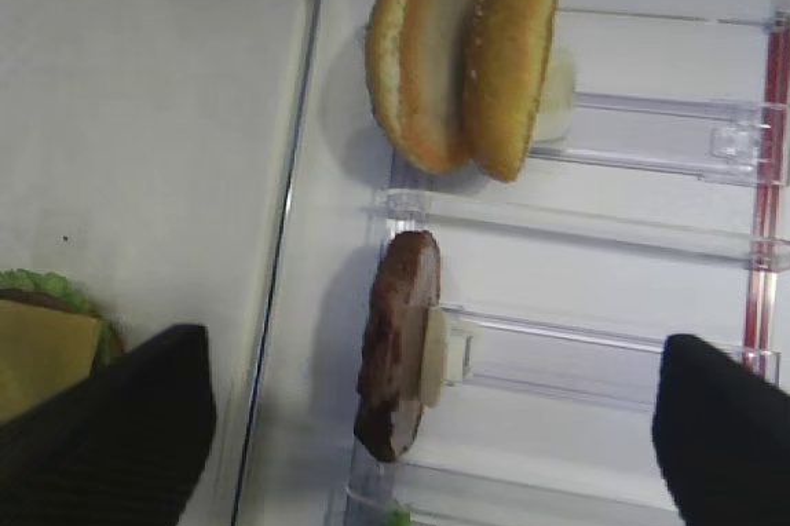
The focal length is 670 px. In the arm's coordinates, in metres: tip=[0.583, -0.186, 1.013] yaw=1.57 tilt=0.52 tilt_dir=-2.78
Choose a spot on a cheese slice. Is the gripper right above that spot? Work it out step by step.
Cheese slice: pixel (47, 346)
Going straight down, the gripper lands at: (521, 322)
Gap right in the image: about -0.206 m
Gap up in the image: about -0.011 m
Image right, in the arm's axes = (cos(yaw), sin(yaw)) = (cos(1.57), sin(1.57)) = (0.001, 1.000)
Image up, in the arm's axes = (-sin(yaw), cos(yaw)) = (-1.000, 0.001)
Move = gap right * image right + gap up * image up = -0.206 * (0.001, 1.000) + (-0.011) * (-1.000, 0.001) = (0.011, -0.206) m
Target = tip + move = (0.583, -0.186) + (0.011, -0.206) = (0.594, -0.392) m
Distance to move = sqrt(0.011^2 + (-0.206)^2) = 0.206 m
Lined up (within 0.02 m)? 0.206 >= 0.02, so no
